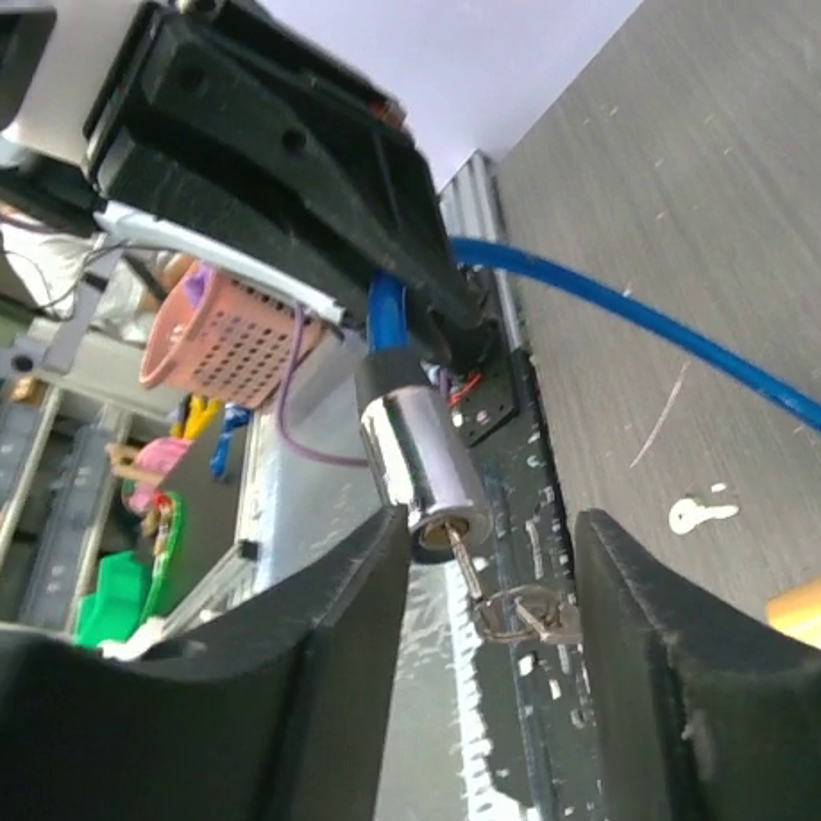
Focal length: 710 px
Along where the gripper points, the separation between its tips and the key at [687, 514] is 15.7 centimeters.
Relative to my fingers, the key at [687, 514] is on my right.
